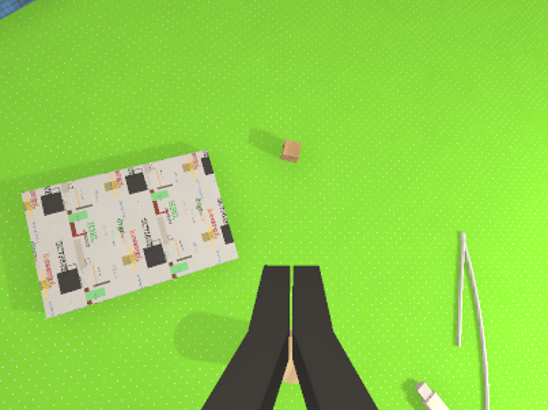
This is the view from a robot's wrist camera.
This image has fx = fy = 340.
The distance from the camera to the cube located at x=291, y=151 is 46.5 centimetres.
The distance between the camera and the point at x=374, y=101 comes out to 52.2 centimetres.
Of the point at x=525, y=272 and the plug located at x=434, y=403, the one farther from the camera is the point at x=525, y=272.
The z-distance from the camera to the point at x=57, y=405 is 39.8 centimetres.
